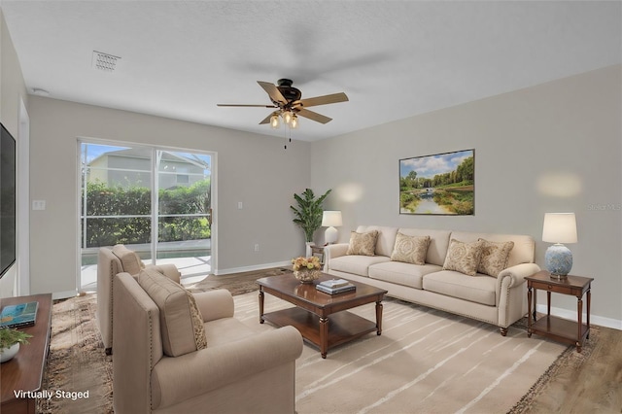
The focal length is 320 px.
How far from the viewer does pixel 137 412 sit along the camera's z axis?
58.5 inches

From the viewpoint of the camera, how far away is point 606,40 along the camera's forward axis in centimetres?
275

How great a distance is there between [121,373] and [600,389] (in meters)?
3.06

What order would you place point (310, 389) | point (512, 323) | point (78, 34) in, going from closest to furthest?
point (310, 389), point (78, 34), point (512, 323)

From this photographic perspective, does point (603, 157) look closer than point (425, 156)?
Yes

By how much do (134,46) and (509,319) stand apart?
14.0 feet

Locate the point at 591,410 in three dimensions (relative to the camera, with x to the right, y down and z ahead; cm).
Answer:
(173, 126, 199)

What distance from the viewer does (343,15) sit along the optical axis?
239cm

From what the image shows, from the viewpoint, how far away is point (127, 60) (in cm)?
311

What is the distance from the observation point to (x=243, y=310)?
386 cm

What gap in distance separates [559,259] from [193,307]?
3.21 m

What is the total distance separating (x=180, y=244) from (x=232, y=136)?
83.4 inches

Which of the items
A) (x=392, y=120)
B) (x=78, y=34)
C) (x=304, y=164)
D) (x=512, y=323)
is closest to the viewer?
(x=78, y=34)

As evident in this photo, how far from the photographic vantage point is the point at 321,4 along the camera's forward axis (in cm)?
227

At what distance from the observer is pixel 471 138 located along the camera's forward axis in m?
4.32

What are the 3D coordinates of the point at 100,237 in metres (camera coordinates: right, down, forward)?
(-3.06, 0.45, 4.68)

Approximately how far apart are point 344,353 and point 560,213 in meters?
2.58

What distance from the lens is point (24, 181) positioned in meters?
3.93

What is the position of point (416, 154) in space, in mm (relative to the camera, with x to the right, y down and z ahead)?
(1631, -819, 4977)

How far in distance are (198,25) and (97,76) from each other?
5.58 feet

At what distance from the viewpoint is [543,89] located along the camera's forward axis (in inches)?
144

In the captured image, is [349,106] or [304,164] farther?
[304,164]

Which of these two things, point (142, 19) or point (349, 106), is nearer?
point (142, 19)
